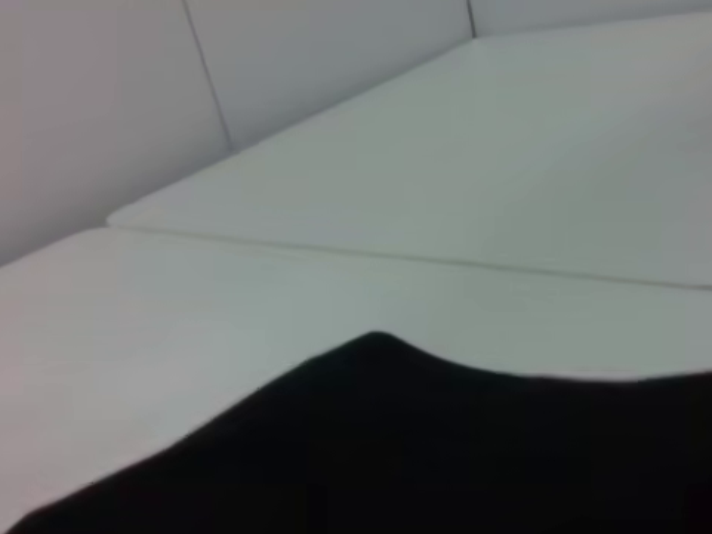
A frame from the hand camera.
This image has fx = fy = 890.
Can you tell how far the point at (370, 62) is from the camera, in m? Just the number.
1.057

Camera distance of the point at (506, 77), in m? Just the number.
0.942

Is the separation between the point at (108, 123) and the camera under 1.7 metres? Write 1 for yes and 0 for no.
1

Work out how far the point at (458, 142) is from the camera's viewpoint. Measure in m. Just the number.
0.756

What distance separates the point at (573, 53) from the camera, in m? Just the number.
0.962

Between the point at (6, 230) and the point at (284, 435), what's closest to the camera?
point at (284, 435)

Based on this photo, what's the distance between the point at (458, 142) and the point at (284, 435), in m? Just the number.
0.433

